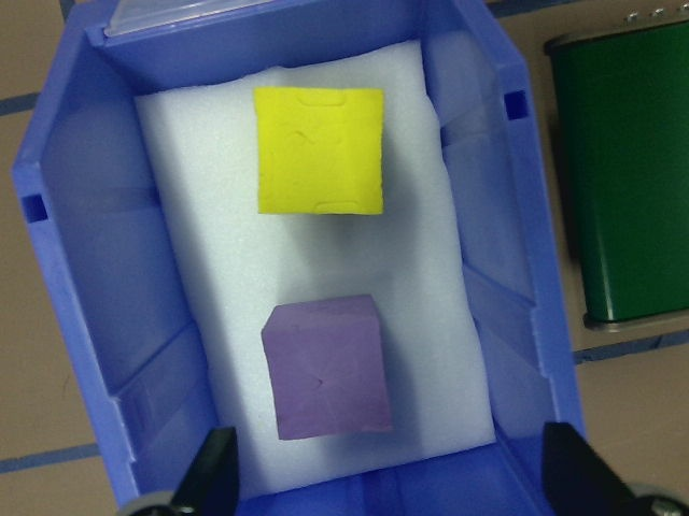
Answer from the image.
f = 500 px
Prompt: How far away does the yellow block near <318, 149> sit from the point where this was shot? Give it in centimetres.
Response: 23.9 centimetres

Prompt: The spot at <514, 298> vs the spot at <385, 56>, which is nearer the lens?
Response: The spot at <514, 298>

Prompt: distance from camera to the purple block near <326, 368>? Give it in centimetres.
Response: 25.3 centimetres

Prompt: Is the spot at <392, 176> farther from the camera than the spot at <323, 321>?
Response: Yes

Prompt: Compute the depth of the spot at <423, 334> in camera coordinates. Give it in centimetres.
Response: 31.5 centimetres

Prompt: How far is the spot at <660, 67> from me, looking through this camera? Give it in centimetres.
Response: 25.1 centimetres

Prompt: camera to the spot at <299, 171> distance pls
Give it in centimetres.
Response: 24.0 centimetres

